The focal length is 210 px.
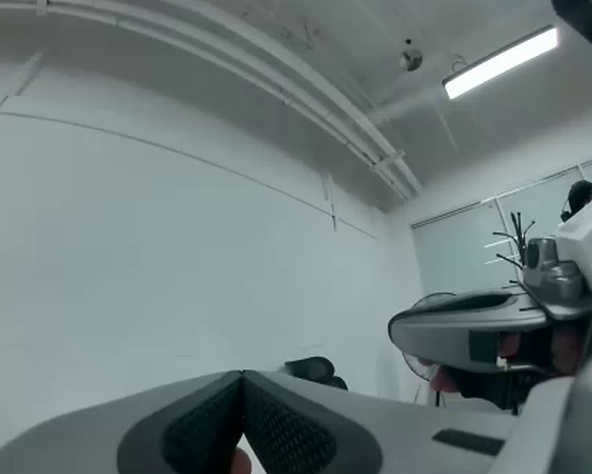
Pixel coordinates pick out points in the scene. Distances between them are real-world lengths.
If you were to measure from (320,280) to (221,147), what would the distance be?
1155mm

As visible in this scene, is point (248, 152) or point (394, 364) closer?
point (248, 152)

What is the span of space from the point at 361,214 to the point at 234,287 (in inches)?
70.84

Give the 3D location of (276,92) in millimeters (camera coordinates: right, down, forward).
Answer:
(-97, -1032, 1427)

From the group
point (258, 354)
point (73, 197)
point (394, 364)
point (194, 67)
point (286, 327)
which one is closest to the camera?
point (73, 197)

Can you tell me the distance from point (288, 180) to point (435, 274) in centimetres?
202.5

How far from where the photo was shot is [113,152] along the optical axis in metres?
0.820

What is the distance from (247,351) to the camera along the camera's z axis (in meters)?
1.005

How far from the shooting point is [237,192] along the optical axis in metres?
1.308

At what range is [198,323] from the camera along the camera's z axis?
0.878 metres

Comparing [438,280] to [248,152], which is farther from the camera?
[438,280]

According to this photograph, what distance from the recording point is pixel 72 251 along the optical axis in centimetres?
57.6

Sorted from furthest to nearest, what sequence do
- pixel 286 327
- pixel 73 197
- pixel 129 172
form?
pixel 286 327 > pixel 129 172 > pixel 73 197

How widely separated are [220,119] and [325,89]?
0.803 m

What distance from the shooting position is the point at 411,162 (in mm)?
2934

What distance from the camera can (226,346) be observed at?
3.060 feet

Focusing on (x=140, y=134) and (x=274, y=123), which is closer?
(x=140, y=134)

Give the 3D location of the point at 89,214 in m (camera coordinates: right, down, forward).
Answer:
(-0.873, -0.129, 0.668)

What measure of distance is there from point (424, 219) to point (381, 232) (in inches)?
22.34

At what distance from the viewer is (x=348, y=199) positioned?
234.8 cm

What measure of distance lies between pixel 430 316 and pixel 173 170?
1.245m

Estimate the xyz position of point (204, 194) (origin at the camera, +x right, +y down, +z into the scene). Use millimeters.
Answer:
(-499, -248, 1132)

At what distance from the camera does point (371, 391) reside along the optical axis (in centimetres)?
169.6
